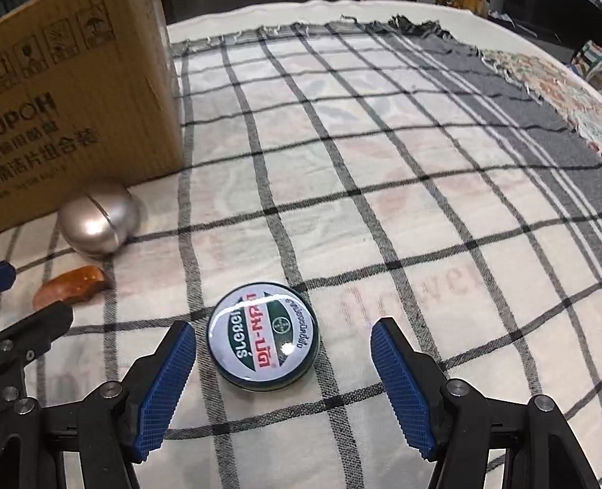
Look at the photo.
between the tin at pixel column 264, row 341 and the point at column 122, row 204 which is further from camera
the point at column 122, row 204
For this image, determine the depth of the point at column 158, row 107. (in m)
about 0.166 m
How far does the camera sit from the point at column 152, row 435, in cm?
about 6.4 cm
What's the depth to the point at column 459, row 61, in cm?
about 34.5 cm
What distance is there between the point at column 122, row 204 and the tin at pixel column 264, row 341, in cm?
about 11.7 cm
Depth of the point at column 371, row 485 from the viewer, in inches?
about 4.1 in
